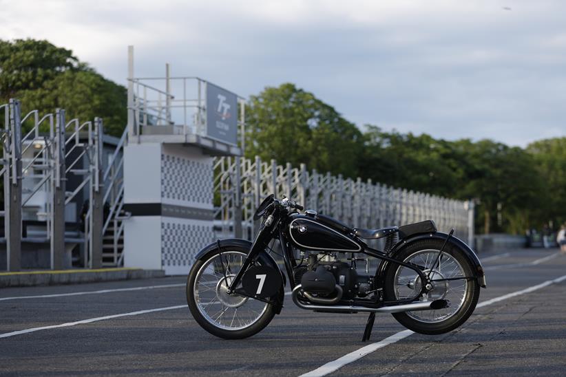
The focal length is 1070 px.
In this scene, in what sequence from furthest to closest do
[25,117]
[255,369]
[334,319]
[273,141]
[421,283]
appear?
[273,141]
[25,117]
[334,319]
[421,283]
[255,369]

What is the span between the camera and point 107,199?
30562 millimetres

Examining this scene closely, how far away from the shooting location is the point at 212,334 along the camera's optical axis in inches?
342

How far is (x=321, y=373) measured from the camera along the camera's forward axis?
6.63 metres

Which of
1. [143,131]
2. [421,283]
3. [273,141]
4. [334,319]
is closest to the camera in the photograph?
[421,283]

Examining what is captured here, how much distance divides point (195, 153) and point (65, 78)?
31908 mm

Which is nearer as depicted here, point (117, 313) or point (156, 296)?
point (117, 313)

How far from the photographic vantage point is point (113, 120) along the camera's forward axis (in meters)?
58.5

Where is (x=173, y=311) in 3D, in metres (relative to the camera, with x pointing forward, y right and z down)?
(11.63, -1.19, 1.35)

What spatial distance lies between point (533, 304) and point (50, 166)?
39.2 feet

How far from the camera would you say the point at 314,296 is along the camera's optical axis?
845cm

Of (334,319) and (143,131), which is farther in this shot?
(143,131)

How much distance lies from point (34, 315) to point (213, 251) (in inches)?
121

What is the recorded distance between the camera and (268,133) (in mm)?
71250

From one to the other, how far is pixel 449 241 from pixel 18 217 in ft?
41.5

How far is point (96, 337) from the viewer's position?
8734mm

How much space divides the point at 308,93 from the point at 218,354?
6774 centimetres

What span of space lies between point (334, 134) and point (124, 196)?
4632 centimetres

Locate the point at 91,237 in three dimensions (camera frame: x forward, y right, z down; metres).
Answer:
(23.92, -4.31, 1.09)

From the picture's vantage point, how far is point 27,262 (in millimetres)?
26422

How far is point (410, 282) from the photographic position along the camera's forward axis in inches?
339

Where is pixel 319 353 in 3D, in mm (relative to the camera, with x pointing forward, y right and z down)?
(7688, 266, 1195)

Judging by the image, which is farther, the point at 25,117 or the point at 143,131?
the point at 143,131
